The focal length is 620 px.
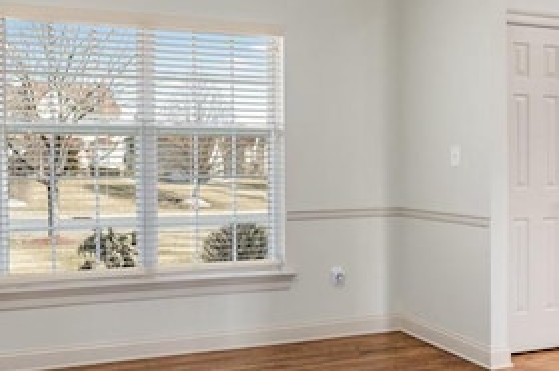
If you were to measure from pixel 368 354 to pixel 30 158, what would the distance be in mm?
2337

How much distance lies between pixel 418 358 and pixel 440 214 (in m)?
0.89

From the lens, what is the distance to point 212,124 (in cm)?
382

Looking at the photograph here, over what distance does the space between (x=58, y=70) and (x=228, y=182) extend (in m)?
1.23

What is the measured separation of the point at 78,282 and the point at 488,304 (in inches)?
92.7

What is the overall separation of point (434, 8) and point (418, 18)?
16 centimetres

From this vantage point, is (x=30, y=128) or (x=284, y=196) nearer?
(x=30, y=128)

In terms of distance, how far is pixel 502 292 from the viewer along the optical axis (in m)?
3.70

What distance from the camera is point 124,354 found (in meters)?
3.63

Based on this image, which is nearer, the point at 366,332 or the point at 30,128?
the point at 30,128

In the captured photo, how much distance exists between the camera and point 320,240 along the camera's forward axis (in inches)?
163

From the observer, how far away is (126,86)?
3.57m

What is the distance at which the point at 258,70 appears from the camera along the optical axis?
3940mm

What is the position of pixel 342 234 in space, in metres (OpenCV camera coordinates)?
(0.41, 0.32, 4.22)

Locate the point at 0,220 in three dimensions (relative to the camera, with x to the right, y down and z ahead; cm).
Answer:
(-156, 19, 332)

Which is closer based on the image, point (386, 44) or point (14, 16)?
point (14, 16)

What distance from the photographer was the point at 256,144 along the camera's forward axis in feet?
13.0

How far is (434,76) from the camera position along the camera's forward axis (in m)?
4.04

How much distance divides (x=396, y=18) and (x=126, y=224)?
2.33m

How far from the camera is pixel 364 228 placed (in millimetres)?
4293

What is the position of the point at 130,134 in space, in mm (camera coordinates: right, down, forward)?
(-895, -306, 3597)
